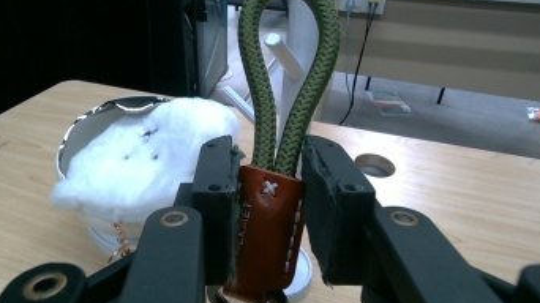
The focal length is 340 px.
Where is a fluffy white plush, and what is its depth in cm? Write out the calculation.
Location: (127, 174)
Endpoints: (85, 216), (208, 99)
Apparent size = √((208 - 85)² + (216 - 99)²) = 170 px
Physical size ≈ 12.9 cm
Depth = focal length × physical size / apparent size = 340 × 12.9 / 170 = 25.8 cm
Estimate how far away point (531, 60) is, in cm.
126.1
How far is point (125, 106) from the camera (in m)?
0.312
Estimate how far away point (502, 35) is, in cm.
123.3
